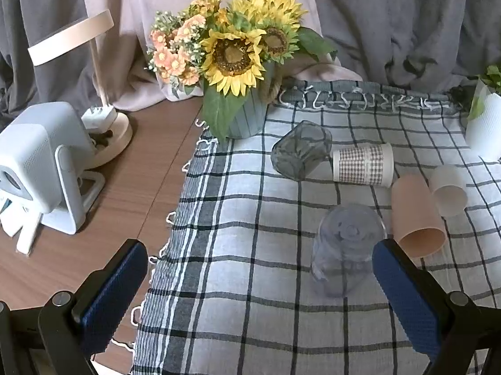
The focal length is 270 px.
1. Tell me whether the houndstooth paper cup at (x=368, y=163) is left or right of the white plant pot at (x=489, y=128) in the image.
Left
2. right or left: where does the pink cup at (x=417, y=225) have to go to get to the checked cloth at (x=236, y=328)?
Left
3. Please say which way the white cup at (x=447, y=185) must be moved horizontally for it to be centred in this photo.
Left
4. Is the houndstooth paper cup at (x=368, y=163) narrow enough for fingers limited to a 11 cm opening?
Yes
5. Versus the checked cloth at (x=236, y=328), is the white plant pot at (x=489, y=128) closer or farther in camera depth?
Farther
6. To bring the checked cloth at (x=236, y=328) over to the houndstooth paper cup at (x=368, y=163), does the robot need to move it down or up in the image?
Up
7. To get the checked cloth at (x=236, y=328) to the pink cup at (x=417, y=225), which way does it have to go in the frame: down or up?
Up
